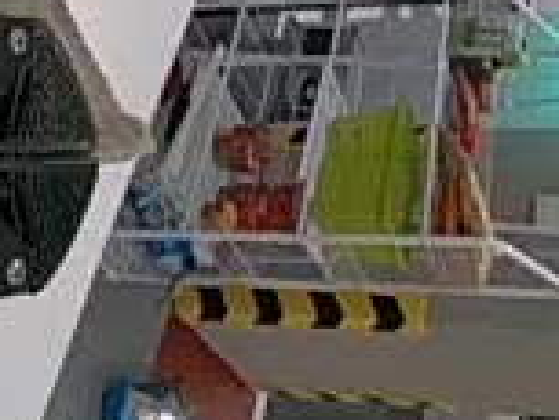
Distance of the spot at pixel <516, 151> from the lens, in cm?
Its depth is about 249.0 cm.
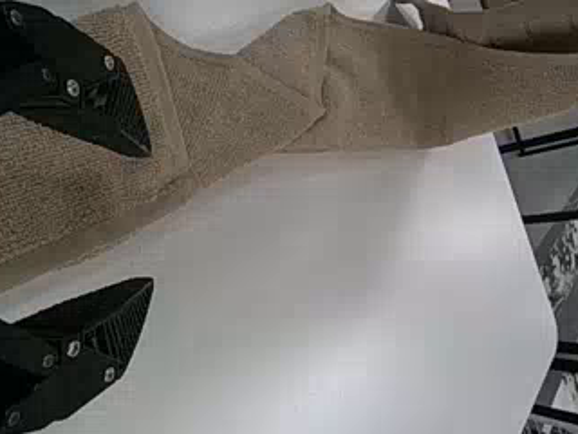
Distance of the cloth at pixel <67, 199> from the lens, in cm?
Its depth is about 20.7 cm.
